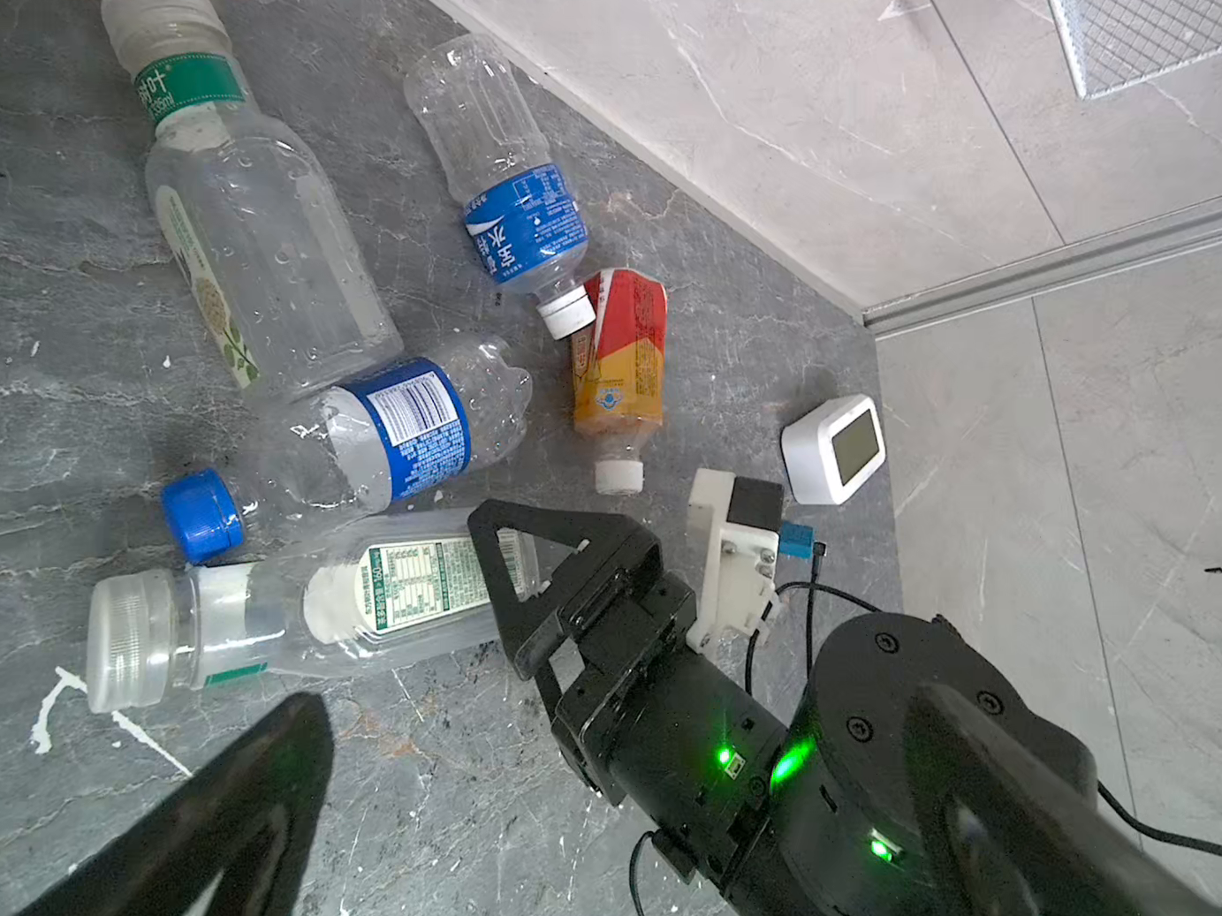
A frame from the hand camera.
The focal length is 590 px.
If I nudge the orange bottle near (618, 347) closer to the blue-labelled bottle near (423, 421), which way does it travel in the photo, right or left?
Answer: Left.
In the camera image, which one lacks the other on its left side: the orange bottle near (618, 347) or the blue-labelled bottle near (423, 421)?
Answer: The blue-labelled bottle.
